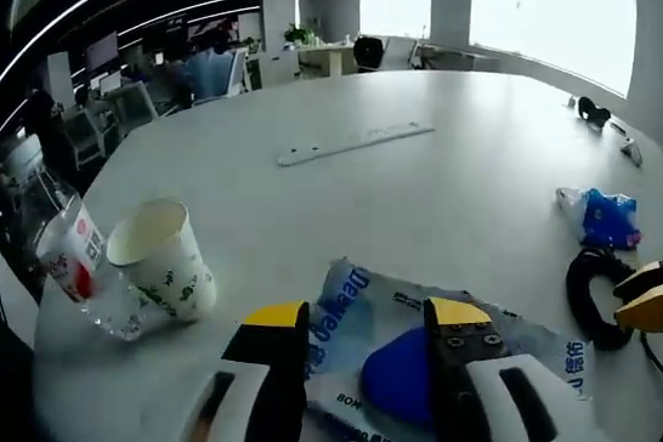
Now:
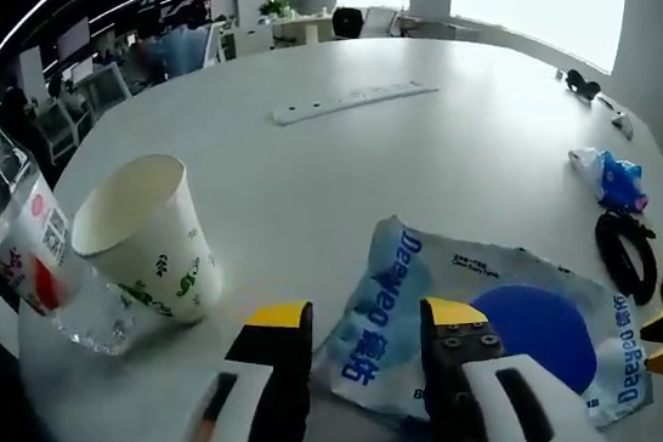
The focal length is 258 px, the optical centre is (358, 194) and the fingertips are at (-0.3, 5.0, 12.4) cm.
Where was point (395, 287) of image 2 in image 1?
[339, 313]
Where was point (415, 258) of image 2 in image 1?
[361, 292]
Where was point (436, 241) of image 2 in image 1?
[382, 279]
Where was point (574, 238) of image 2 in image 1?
[540, 280]
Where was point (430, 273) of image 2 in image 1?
[372, 306]
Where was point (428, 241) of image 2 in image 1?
[375, 279]
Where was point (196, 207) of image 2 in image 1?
[197, 238]
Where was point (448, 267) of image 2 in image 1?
[389, 302]
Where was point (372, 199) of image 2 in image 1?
[356, 237]
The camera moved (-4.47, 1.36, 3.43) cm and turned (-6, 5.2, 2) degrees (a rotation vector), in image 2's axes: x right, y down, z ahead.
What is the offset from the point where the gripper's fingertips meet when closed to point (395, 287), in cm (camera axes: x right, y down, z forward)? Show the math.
Match in image 1: (339, 313)
Lens distortion: small
Without the rotation = (339, 313) rotated by (6, -5.2, -2) degrees = (320, 284)
Shift in x = 320 - 395 = -75 px
Pixels from centre = 320 - 358 = -38 px
Depth = (focal length * move right - pixels from centre * move ahead) / shift = (258 * (-4.47) - (-38) * 3.43) / (-75) = (-1153.26 - (-130.34)) / (-75) = -1022.92 / (-75) = 13.6 cm
Right of the camera ~ 2.1 cm
Down from the camera ~ 5.2 cm
Offset = (right, down, depth) - fingertips = (2.1, 5.2, 13.6) - (-0.3, 5.0, 12.4) = (2.4, 0.2, 1.2) cm
Would closing now pinch that exact spot? maybe
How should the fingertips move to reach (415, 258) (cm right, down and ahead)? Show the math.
Match in image 1: (361, 292)
Lens distortion: small
Without the rotation = (361, 292) rotated by (6, -5.2, -2) degrees = (341, 263)
Shift in x = 341 - 415 = -74 px
Pixels from centre = 341 - 358 = -17 px
Depth = (focal length * move right - pixels from centre * move ahead) / shift = (258 * (-4.47) - (-17) * 3.43) / (-74) = (-1153.26 - (-58.31)) / (-74) = -1094.95 / (-74) = 14.8 cm
Right of the camera ~ 3.4 cm
Down from the camera ~ 3.8 cm
Offset = (right, down, depth) - fingertips = (3.4, 3.8, 14.8) - (-0.3, 5.0, 12.4) = (3.7, -1.2, 2.4) cm
Would closing now pinch that exact spot? no
